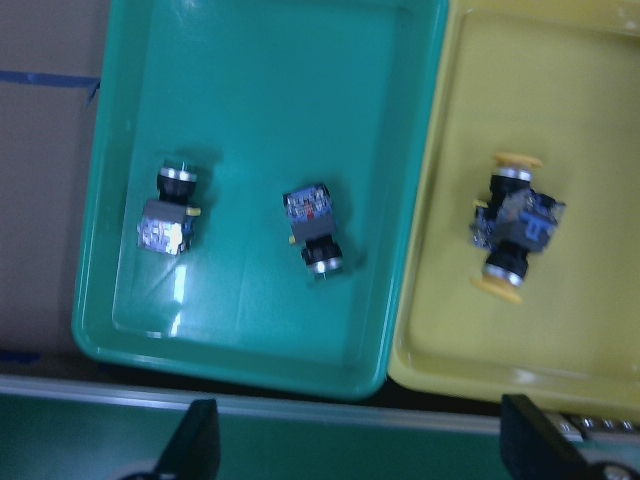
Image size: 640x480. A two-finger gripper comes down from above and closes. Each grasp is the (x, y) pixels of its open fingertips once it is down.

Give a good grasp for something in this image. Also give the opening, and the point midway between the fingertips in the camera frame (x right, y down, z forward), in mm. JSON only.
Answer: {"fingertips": [[282, 237], [348, 218]], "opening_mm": 55, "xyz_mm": [-5, -10, 372]}

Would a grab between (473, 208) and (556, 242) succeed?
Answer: Yes

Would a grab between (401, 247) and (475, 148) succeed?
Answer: No

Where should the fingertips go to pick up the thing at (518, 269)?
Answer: [[480, 198], [543, 254]]

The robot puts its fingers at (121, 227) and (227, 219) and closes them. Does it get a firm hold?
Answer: Yes

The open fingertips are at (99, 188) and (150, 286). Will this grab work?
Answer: No

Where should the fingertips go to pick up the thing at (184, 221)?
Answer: [[142, 200], [210, 220]]

